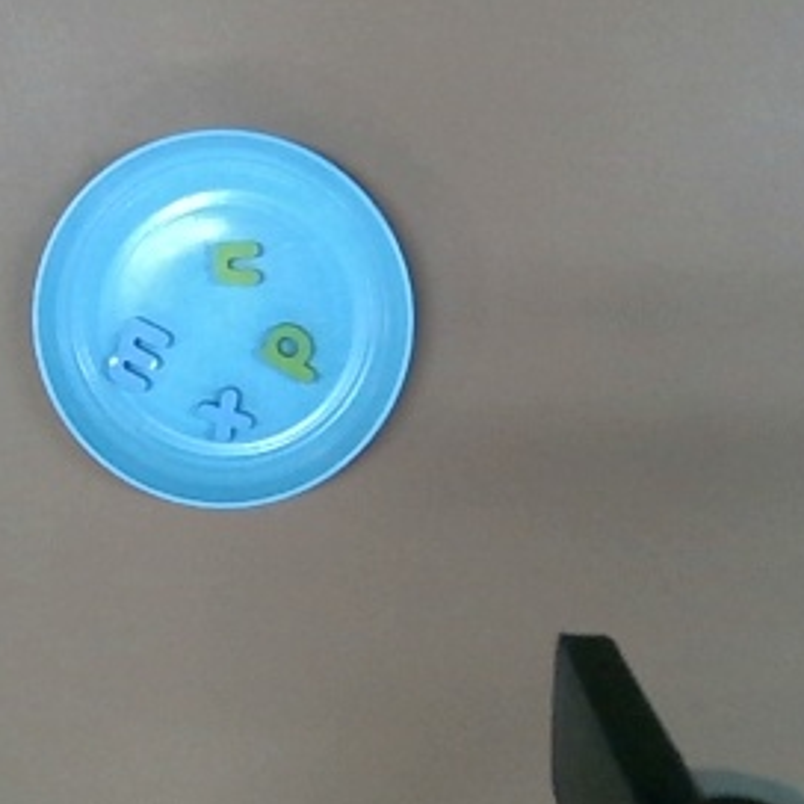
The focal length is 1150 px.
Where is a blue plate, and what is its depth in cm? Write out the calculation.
Location: (223, 285)
Opposite edges: (33, 319), (412, 319)
Size in pixels = 412 - 33 = 379 px
Actual size ~ 19.9 cm
Depth = focal length * actual size / size in pixels = 1150 * 19.9 / 379 = 60.4 cm
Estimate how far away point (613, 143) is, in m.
0.615
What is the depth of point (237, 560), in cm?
63.3
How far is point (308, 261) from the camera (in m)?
0.615
